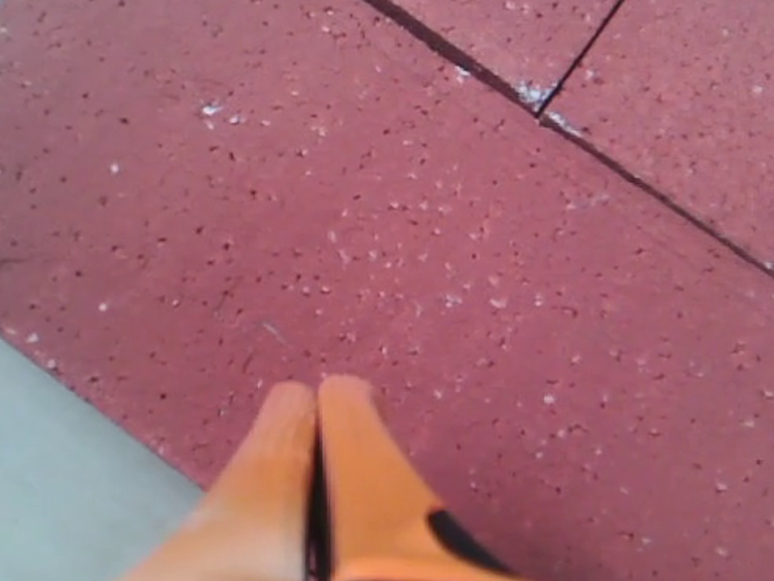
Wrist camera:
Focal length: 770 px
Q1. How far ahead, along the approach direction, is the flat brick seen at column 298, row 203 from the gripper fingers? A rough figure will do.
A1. 0.08 metres

